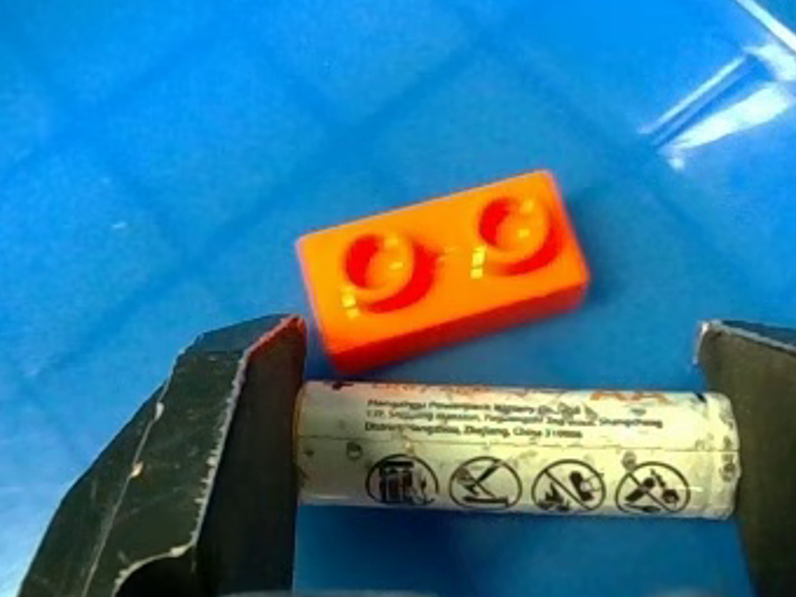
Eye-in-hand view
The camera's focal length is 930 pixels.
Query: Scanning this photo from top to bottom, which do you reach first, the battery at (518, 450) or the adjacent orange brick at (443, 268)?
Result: the adjacent orange brick
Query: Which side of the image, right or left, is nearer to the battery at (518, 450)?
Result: right
